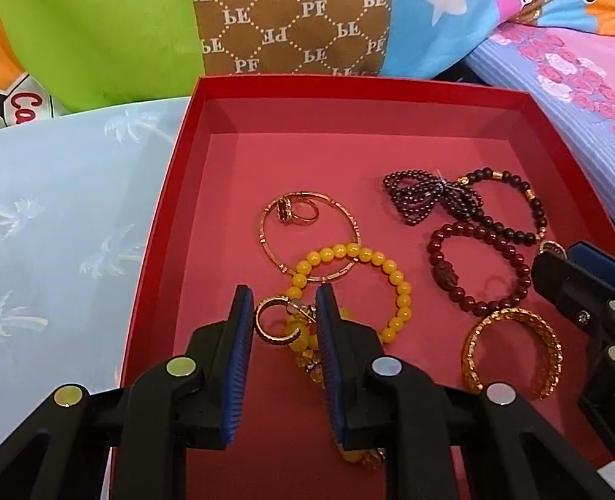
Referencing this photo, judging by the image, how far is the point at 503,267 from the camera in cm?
20.4

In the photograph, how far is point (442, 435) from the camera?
0.200 ft

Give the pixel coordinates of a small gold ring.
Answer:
(276, 319)

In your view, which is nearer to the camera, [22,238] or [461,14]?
[22,238]

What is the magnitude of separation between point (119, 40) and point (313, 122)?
150 mm

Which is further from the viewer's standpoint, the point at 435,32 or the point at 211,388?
the point at 435,32

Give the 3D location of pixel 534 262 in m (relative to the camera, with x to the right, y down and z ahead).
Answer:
(0.094, 0.008, 0.136)

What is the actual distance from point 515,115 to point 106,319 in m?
0.306

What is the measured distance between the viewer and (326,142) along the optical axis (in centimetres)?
25.2

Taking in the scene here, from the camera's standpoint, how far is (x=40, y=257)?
19.4cm

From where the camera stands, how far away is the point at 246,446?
0.150 m

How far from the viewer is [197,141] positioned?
0.218 m

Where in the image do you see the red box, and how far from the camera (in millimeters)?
(159, 221), 157 millimeters

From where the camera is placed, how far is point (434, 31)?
0.265 m

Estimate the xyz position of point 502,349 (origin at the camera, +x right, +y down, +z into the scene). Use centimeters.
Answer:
(10.3, 5.5, 17.7)

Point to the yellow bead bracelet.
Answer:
(374, 270)

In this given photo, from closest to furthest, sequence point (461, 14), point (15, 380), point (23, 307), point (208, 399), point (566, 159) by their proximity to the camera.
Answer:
point (208, 399) < point (15, 380) < point (23, 307) < point (566, 159) < point (461, 14)

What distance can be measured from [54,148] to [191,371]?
23.7cm

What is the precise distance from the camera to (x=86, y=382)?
0.159 m
